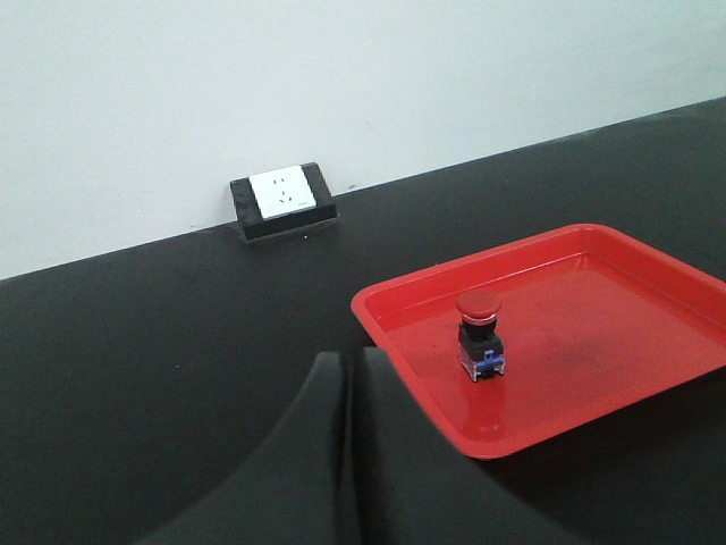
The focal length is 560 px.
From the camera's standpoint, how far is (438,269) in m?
0.629

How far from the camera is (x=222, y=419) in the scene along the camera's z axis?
50.9 centimetres

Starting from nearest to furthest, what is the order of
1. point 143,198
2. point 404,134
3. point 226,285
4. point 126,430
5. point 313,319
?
point 126,430
point 313,319
point 226,285
point 143,198
point 404,134

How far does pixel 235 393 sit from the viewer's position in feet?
1.763

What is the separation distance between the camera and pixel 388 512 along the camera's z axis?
0.209ft

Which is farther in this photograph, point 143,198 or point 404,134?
point 404,134

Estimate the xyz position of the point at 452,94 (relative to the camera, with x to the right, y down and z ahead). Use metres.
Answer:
(0.170, -0.260, 0.955)

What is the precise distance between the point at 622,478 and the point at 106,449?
41.7cm

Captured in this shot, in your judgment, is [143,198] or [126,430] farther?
[143,198]

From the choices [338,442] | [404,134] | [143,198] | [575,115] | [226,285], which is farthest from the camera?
[575,115]

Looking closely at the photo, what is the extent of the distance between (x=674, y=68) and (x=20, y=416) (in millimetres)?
1207

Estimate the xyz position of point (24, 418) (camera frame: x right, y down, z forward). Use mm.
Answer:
(-317, 166, 546)

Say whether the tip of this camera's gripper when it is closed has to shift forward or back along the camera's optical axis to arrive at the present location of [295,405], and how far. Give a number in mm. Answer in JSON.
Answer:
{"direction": "back", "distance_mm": 30}

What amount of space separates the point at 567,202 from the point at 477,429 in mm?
466

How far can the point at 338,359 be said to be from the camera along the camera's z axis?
108 millimetres

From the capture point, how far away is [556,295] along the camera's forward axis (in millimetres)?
603

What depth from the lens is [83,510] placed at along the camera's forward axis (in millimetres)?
438

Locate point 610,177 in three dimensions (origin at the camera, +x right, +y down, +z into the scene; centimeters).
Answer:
(39.8, -10.8, 86.9)

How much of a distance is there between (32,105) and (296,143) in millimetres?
371

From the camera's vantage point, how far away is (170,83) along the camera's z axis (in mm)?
802

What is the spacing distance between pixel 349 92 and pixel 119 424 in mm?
594

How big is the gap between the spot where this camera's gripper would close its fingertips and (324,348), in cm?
46.7

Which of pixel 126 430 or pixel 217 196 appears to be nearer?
pixel 126 430

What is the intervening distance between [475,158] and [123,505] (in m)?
0.796

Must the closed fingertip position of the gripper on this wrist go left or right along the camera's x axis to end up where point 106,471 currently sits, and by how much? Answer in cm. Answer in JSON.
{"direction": "left", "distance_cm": 20.5}

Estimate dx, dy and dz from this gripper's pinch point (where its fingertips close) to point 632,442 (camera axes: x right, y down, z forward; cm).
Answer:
(21.0, 11.6, 30.4)

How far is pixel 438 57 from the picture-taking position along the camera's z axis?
91.8 cm
